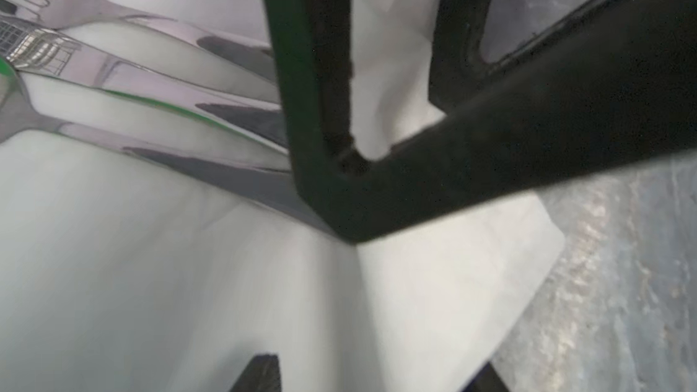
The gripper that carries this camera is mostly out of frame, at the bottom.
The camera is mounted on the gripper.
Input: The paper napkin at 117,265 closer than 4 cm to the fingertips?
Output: no
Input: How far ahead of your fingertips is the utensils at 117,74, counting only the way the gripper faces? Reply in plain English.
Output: It's 6.9 cm.
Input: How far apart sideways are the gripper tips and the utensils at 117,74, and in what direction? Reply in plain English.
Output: I'd say 7.6 cm to the left.
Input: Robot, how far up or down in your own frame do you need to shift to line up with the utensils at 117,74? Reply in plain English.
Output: It's 4.5 cm up.
